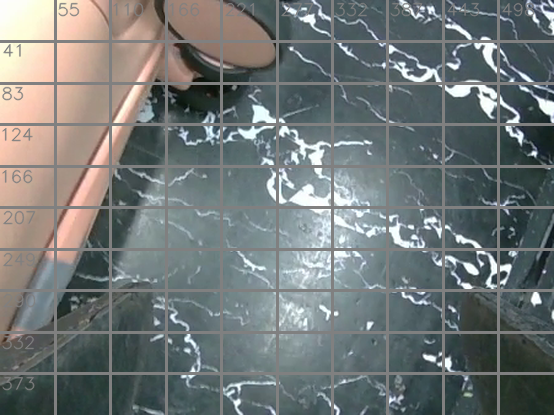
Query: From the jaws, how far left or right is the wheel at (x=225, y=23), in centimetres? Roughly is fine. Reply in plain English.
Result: Probably 3 centimeters left.
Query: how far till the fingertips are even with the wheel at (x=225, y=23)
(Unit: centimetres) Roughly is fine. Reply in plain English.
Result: I'd say 11 centimeters.
